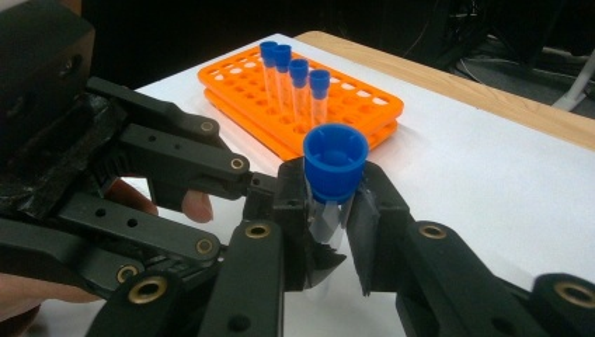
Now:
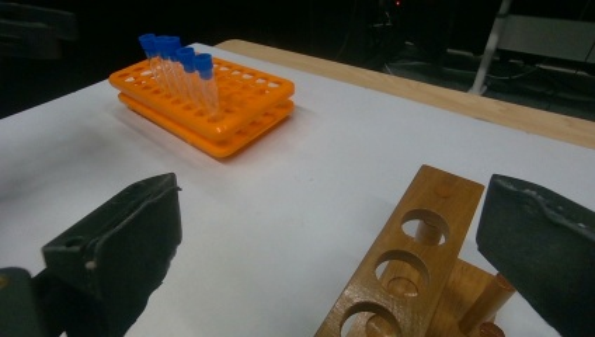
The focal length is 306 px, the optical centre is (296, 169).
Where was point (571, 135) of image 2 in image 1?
out of view
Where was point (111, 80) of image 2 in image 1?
[199, 75]
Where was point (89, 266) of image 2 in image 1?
on the gripper
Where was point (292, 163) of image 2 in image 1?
hidden
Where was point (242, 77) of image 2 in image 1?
[341, 87]
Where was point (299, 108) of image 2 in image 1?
[400, 127]
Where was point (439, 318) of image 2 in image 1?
out of view
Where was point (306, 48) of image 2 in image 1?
[377, 37]
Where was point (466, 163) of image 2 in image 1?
out of view
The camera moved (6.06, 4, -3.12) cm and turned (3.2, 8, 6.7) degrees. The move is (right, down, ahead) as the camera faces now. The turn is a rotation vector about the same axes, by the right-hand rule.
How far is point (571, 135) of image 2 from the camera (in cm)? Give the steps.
Same point in image 1: out of view, so can't triangulate
Estimated depth ≈ 35.3 cm
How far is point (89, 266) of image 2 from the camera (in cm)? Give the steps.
Same point in image 1: it moves with the camera, so can't triangulate
Estimated depth ≈ 5.3 cm
